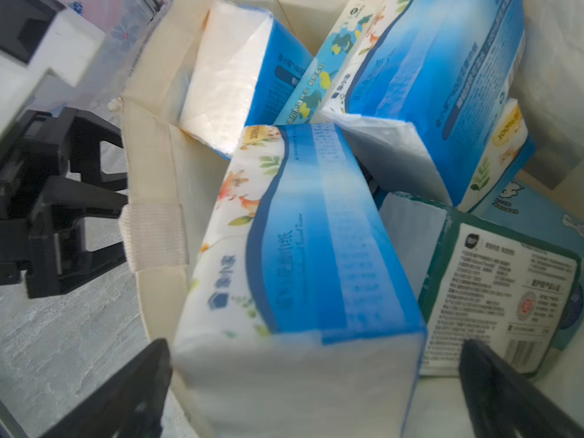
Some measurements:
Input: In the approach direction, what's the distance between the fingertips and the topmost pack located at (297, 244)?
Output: 16 mm
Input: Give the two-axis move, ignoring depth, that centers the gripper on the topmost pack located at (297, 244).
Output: 9 mm left / 30 mm up
